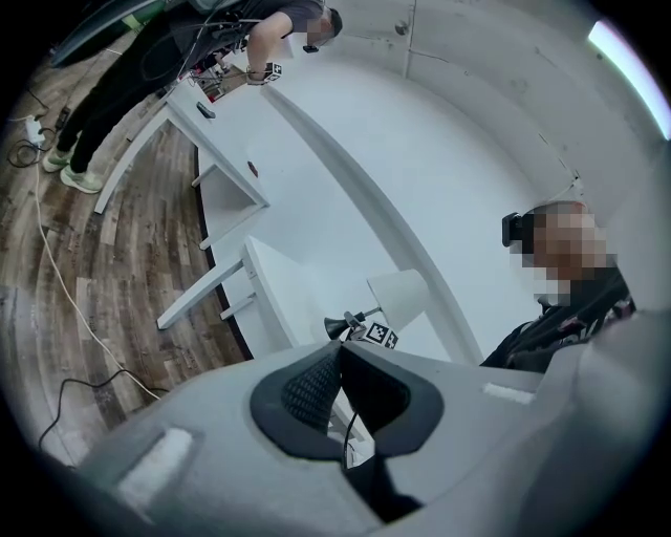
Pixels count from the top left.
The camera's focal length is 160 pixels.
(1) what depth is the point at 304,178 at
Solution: 120.5 cm
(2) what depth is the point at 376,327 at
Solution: 43.4 cm
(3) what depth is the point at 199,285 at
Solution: 51.8 cm
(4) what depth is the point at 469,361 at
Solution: 82.2 cm
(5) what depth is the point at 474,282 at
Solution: 80.2 cm
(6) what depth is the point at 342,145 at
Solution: 106.7 cm
